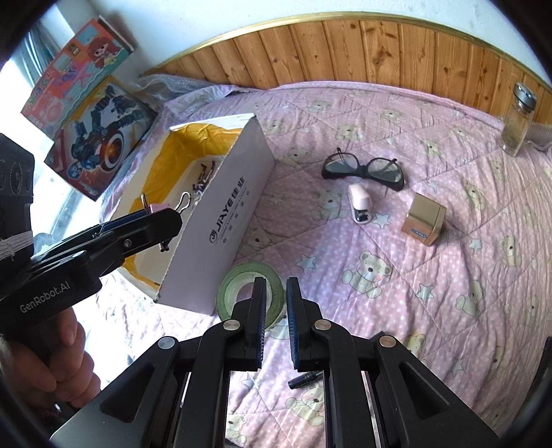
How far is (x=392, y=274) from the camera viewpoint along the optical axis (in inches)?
9.90

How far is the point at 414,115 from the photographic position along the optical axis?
0.364 m

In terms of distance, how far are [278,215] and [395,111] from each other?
379 mm

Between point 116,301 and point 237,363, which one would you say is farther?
point 116,301

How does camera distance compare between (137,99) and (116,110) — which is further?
(137,99)

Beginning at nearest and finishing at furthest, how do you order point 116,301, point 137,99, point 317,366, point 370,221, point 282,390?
point 317,366, point 282,390, point 370,221, point 116,301, point 137,99

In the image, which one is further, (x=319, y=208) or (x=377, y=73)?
(x=377, y=73)

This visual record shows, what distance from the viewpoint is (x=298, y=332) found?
0.076 meters

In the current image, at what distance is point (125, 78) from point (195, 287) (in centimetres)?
93.7

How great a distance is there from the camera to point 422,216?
228 millimetres

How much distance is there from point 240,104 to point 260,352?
0.681 m

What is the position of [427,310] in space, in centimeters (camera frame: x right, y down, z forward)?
(20.4, 10.9, 21.0)

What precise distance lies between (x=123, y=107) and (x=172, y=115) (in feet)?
0.791

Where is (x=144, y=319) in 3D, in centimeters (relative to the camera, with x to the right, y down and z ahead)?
(-25.4, 17.9, 33.5)

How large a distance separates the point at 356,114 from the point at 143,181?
0.490 meters

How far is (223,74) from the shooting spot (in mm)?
589

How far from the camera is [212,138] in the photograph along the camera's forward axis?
15.61 inches

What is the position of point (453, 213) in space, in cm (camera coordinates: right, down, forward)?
(28.7, -2.3, 24.9)

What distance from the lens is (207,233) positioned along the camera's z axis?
10.39 inches

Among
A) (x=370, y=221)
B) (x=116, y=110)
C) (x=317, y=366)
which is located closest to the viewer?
(x=317, y=366)

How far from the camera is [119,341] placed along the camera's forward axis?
326 millimetres

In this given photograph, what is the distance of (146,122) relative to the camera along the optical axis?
2.273ft

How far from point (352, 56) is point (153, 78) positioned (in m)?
0.719
